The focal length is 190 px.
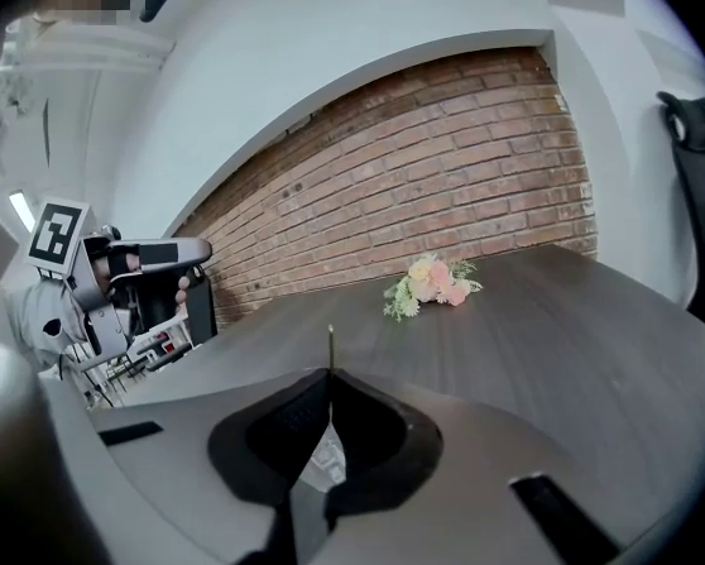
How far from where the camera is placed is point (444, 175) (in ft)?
1.725

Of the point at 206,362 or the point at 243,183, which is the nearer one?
the point at 206,362

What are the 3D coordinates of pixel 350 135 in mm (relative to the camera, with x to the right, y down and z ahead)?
(2, -512, 566)

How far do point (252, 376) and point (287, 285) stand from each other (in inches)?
23.57

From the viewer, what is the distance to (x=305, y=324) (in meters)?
0.508

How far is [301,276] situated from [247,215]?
1.378 feet

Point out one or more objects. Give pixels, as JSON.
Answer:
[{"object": "spoon", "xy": [331, 352]}]

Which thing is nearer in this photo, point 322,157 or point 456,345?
point 456,345

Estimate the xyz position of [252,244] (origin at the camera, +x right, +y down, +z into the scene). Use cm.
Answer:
(-50.9, -19.2, 88.0)

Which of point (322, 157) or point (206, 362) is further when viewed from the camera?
point (322, 157)

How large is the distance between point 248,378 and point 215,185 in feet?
3.083

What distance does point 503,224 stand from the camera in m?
0.513

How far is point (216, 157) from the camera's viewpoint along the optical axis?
62.0 centimetres

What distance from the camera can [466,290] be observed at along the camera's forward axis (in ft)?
1.234

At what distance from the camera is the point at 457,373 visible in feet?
0.708

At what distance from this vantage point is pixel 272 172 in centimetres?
70.6

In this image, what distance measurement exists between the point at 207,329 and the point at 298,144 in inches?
40.75

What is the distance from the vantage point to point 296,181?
2.262ft
